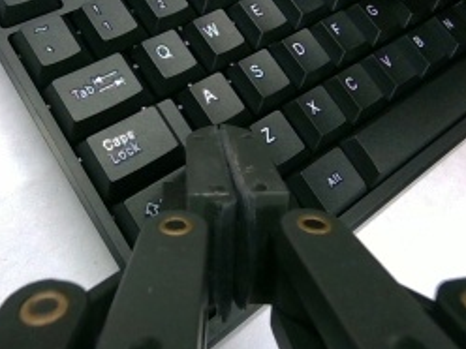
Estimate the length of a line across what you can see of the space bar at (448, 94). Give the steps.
Actual span ≈ 1.7 cm
Endpoints: (436, 77), (464, 115)
Span in the image = √((464 - 436)² + (115 - 77)²) = 47 px
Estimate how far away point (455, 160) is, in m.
0.158
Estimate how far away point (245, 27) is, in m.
0.136
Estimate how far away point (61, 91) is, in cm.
11.2
